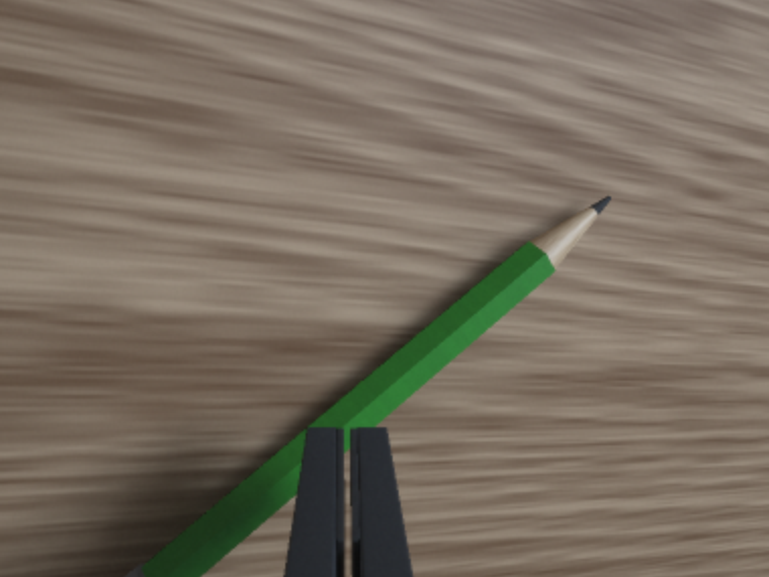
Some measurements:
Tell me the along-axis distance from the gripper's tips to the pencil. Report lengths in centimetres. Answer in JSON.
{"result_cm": 2.0}
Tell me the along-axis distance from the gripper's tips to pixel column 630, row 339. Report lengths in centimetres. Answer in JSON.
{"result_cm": 5.5}
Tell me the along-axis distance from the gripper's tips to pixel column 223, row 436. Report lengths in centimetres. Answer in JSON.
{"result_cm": 1.7}
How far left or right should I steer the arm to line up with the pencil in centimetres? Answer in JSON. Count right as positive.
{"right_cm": 0.1}
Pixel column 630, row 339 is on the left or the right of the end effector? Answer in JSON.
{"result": "right"}
